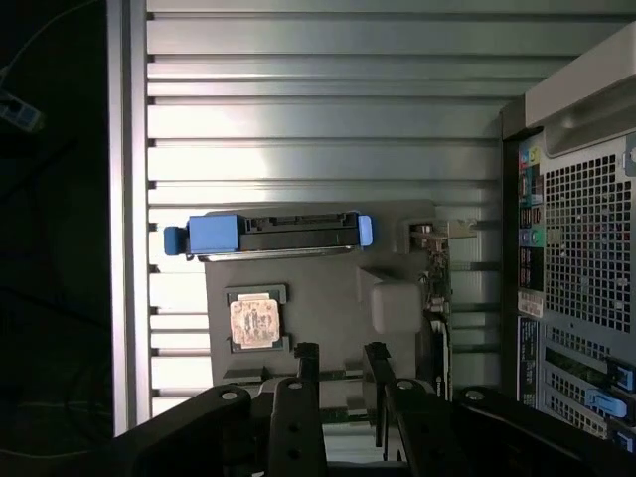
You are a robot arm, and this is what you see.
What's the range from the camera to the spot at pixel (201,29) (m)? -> 0.364 m
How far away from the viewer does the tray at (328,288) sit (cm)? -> 36.2 cm
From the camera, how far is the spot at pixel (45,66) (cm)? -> 114.3 cm
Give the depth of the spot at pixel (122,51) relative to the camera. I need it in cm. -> 36.2 cm
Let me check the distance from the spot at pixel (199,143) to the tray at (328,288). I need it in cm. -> 18.2 cm
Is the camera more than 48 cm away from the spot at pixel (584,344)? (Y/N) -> N
